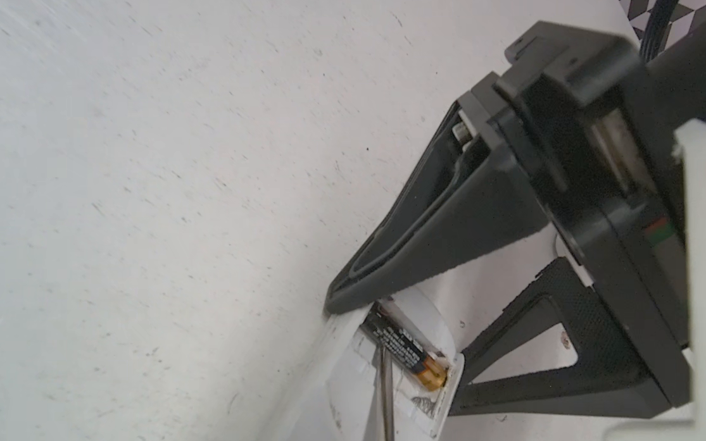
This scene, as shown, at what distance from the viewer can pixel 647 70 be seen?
0.080 meters

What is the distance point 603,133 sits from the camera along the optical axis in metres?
0.087

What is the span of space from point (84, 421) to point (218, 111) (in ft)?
0.309

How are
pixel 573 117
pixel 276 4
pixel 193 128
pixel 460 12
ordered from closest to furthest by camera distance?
pixel 573 117, pixel 193 128, pixel 276 4, pixel 460 12

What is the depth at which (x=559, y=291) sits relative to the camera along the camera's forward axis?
14.9 cm

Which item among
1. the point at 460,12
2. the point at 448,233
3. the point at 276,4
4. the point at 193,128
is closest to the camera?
the point at 448,233

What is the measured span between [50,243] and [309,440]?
0.277 ft

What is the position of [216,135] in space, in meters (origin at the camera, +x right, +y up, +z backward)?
(-0.044, 0.025, -0.144)

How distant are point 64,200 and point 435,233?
0.322 feet

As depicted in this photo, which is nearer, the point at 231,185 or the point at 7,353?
the point at 7,353

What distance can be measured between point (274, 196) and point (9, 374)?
0.280 ft

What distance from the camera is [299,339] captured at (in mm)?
142

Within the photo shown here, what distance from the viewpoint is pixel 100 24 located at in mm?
133

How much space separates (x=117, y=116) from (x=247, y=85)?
4.4cm

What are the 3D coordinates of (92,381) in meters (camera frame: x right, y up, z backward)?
(-0.066, -0.039, -0.107)

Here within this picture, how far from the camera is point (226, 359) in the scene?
12.7 centimetres

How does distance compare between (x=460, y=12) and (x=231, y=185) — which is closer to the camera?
(x=231, y=185)

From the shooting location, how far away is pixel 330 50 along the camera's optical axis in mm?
184

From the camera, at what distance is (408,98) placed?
0.208m

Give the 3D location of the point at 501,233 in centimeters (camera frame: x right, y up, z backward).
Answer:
(3.9, -0.4, -10.7)

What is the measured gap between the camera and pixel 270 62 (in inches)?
6.48

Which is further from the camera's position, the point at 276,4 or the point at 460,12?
the point at 460,12

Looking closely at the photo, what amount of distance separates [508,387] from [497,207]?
0.068 meters
